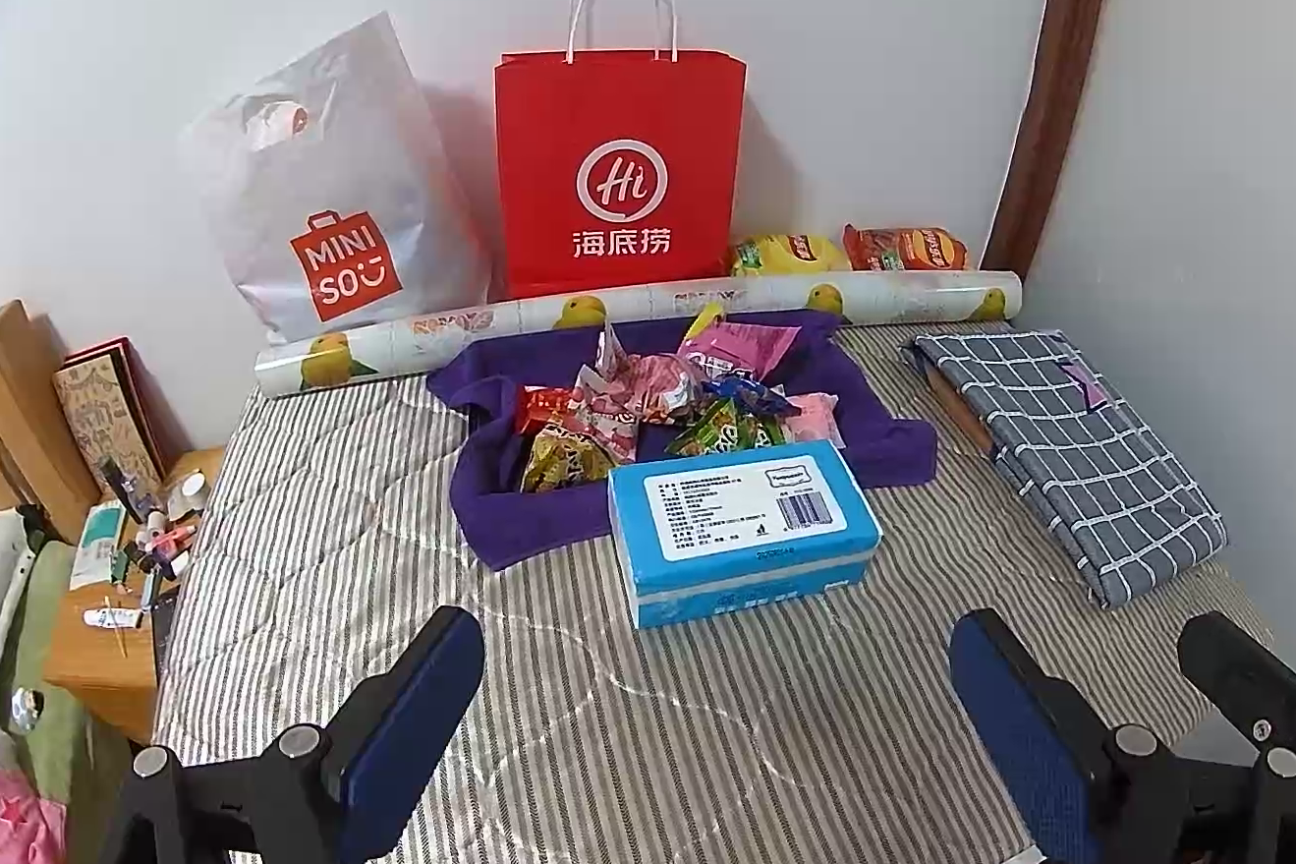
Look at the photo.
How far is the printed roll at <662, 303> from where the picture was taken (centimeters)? Maybe 56 centimeters.
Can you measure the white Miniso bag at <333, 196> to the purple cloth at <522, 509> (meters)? About 0.32 meters.
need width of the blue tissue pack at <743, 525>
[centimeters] It measures about 10 centimeters.
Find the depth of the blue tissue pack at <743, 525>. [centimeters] Maybe 35 centimeters.
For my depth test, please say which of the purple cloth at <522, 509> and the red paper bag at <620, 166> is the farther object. It's the red paper bag.
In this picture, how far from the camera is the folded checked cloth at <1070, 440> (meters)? 0.51 meters from the camera.
